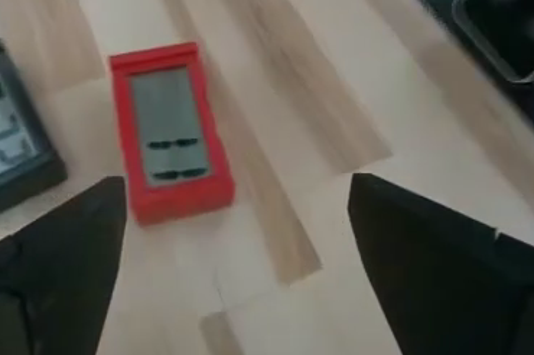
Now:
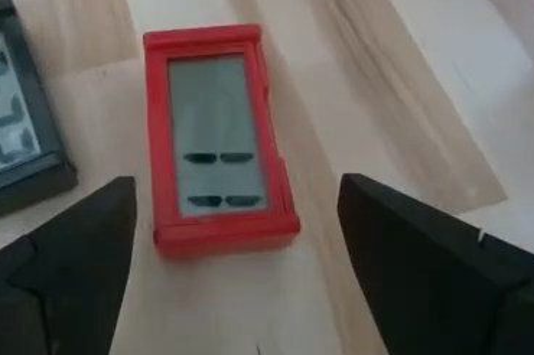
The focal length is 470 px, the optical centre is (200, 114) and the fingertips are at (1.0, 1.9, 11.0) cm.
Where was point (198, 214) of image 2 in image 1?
[160, 184]
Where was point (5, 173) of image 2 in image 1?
[10, 172]
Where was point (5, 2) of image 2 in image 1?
out of view
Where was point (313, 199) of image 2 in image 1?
[247, 167]
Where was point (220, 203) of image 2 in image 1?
[177, 176]
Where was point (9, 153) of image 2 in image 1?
[12, 157]
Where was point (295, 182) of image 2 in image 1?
[232, 155]
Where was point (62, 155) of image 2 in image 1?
[53, 153]
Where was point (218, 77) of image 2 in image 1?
[168, 84]
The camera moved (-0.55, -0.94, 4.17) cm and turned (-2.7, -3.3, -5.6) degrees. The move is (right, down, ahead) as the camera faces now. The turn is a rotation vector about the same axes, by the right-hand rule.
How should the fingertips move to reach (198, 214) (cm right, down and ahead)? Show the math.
In image 1: (160, 184)
Lens distortion: small
With the camera's turn undone = (160, 184) rotated by (2.7, 3.3, 5.6) degrees = (182, 158)
Shift in y = 158 - 214 = -56 px
Pixels from centre = 158 - 114 = 44 px
Depth = (focal length · move down - pixels from centre · move ahead) / shift = (470 · (-0.94) - 44 · 4.17) / (-56) = (-441.8 - 183.48) / (-56) = -625.28 / (-56) = 11.2 cm
Right of the camera = (x - centre x) · depth / focal length = (198 - 200) · 11.2 / 470 = 0.0 cm
Down from the camera = (y - centre y) · depth / focal length = (214 - 114) · 11.2 / 470 = 2.4 cm
From the fingertips = (right, down, depth) - fingertips = (0.0, 2.4, 11.2) - (1.0, 1.9, 11.0) = (-1.0, 0.5, 0.2) cm
Between the fingers? yes
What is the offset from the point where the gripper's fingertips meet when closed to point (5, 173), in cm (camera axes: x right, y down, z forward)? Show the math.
In image 1: (10, 172)
Lens distortion: small
With the camera's turn undone = (10, 172) rotated by (2.7, 3.3, 5.6) degrees = (38, 132)
Shift in y = 132 - 173 = -41 px
Pixels from centre = 132 - 114 = 18 px
Depth = (focal length · move down - pixels from centre · move ahead) / shift = (470 · (-0.94) - 18 · 4.17) / (-41) = (-441.8 - 75.06) / (-41) = -516.86 / (-41) = 12.6 cm
Right of the camera = (x - centre x) · depth / focal length = (5 - 200) · 12.6 / 470 = -5.2 cm
Down from the camera = (y - centre y) · depth / focal length = (173 - 114) · 12.6 / 470 = 1.6 cm
From the fingertips = (right, down, depth) - fingertips = (-5.2, 1.6, 12.6) - (1.0, 1.9, 11.0) = (-6.2, -0.3, 1.6) cm
Between the fingers? no
